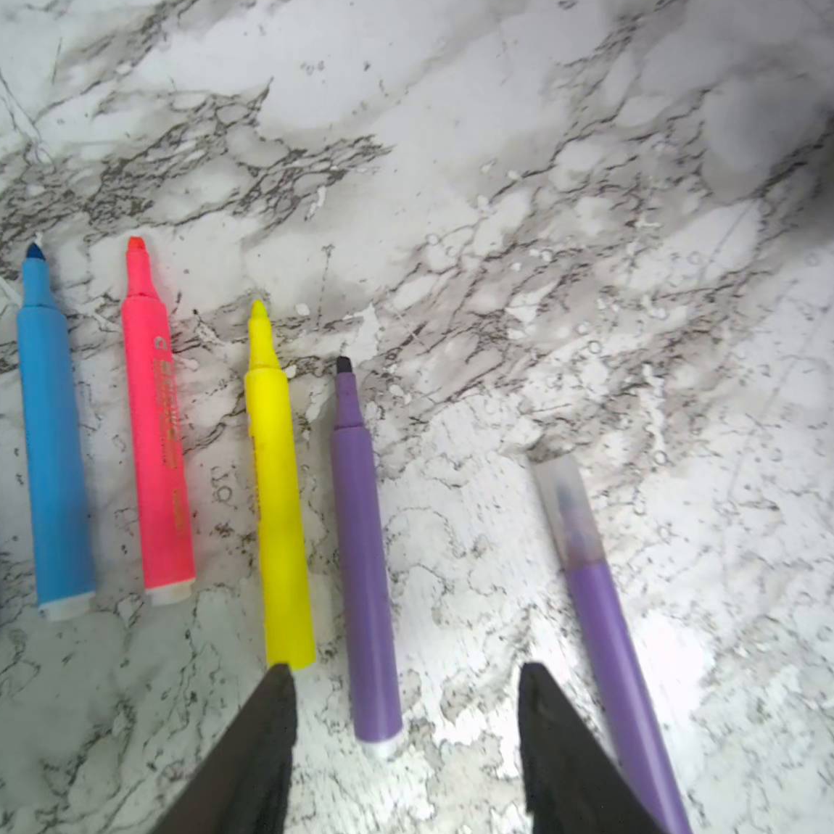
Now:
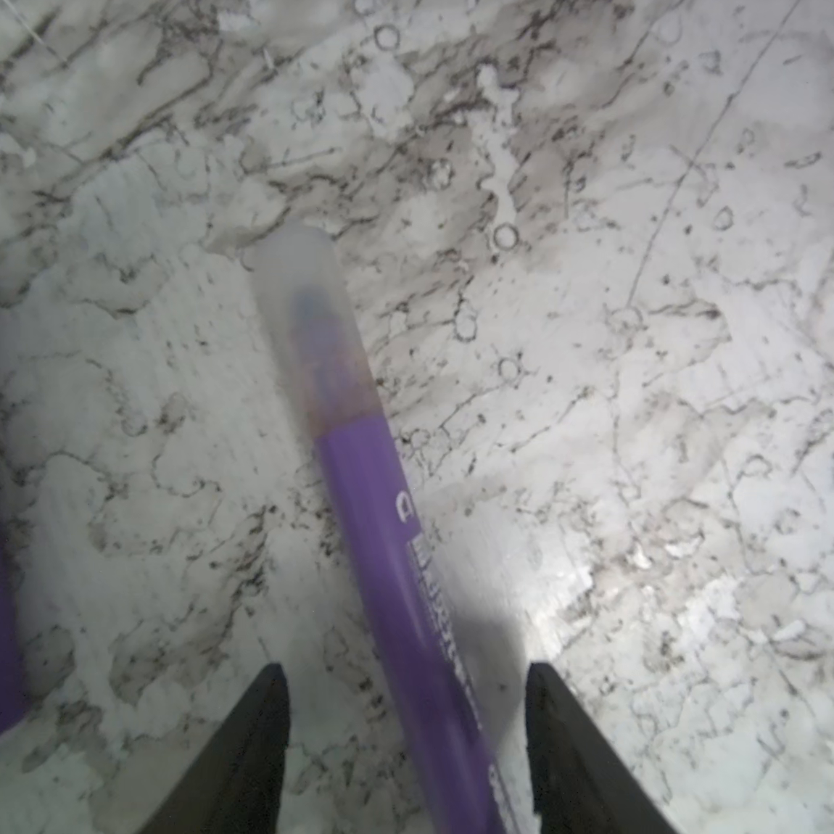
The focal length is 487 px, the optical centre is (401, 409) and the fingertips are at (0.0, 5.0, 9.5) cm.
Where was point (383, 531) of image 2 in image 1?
[611, 629]
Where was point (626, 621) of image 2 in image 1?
[736, 690]
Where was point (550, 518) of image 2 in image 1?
[689, 622]
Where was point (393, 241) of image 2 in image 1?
[599, 456]
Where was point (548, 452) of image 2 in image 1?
[687, 583]
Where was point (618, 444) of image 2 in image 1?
[726, 580]
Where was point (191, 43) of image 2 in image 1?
[493, 344]
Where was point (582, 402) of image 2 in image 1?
[705, 554]
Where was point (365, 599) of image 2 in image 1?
[593, 666]
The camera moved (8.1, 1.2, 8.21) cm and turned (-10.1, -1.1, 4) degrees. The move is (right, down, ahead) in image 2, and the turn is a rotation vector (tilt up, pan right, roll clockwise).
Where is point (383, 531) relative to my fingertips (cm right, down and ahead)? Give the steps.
Same point in image 1: (611, 629)
Lens distortion: small
Corrected for the turn = (611, 629) rotated by (10.1, 1.1, -4) degrees = (621, 519)
Disparity in x = 621 - 383 = 238 px
Pixels from centre = 621 - 401 = 220 px
Depth = (focal length · move right - pixels from centre · move ahead) / disparity = (487 · 8.1 - 220 · 8.21) / 238 = (3944.7 - 1806.2) / 238 = 2138.5 / 238 = 9.0 cm
Right of the camera = (x - centre x) · depth / focal length = (383 - 401) · 9.0 / 487 = -0.3 cm
Down from the camera = (y - centre y) · depth / focal length = (531 - 409) · 9.0 / 487 = 2.3 cm
From the fingertips = (right, down, depth) - fingertips = (-0.3, 2.3, 9.0) - (0.0, 5.0, 9.5) = (-0.3, -2.7, -0.5) cm
Between the fingers? no
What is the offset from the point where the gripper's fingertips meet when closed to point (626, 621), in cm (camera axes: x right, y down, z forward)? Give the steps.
Same point in image 1: (736, 690)
Lens distortion: small
Corrected for the turn = (736, 690) rotated by (10.1, 1.1, -4) degrees = (739, 566)
Disparity in x = 739 - 626 = 113 px
Pixels from centre = 739 - 401 = 338 px
Depth = (focal length · move right - pixels from centre · move ahead) / disparity = (487 · 8.1 - 338 · 8.21) / 113 = (3944.7 - 2774.98) / 113 = 1169.72 / 113 = 10.4 cm
Right of the camera ≈ 4.8 cm
Down from the camera ≈ 4.2 cm
From the fingertips = (right, down, depth) - fingertips = (4.8, 4.2, 10.4) - (0.0, 5.0, 9.5) = (4.8, -0.8, 0.9) cm
Between the fingers? maybe
